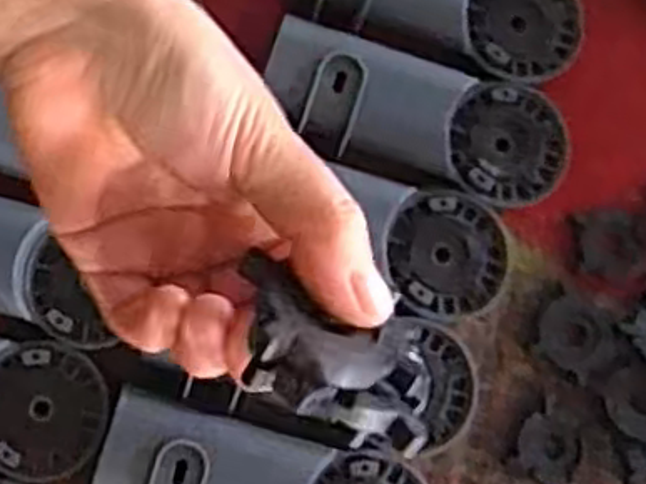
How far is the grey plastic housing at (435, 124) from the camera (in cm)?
53.8
